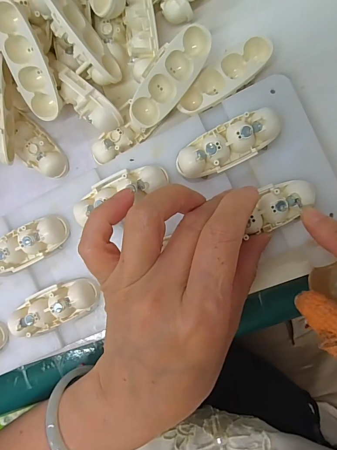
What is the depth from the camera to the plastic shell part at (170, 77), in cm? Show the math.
Edges: (204, 26), (132, 127)
Real size parallel to the image plane ≈ 7.4 cm
Size in pixels = sqrt((204 - 132)^2 + (127 - 26)^2) = 124 px
Focal length ≈ 320 px
Distance from the camera = focal length * real size / size in pixels = 320 * 7.4 / 124 = 19.1 cm
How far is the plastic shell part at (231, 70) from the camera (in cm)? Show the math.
Edges: (178, 109), (271, 42)
Real size parallel to the image plane ≈ 7.2 cm
Size in pixels = sqrt((271 - 178)^2 + (109 - 42)^2) = 115 px
Distance from the camera = focal length * real size / size in pixels = 320 * 7.2 / 115 = 20.0 cm
